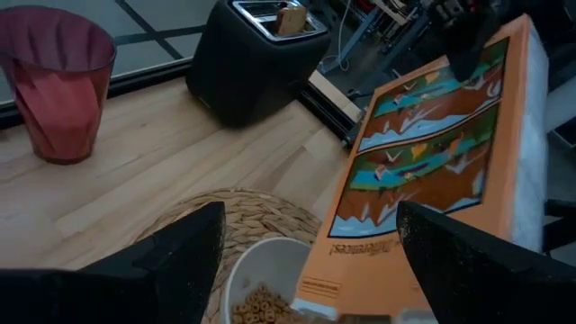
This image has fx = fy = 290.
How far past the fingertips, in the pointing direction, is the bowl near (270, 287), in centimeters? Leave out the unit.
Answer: 19.6
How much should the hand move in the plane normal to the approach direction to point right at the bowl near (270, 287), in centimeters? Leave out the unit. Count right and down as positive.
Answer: (-3.5, 21.6)
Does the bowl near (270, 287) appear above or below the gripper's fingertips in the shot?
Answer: below
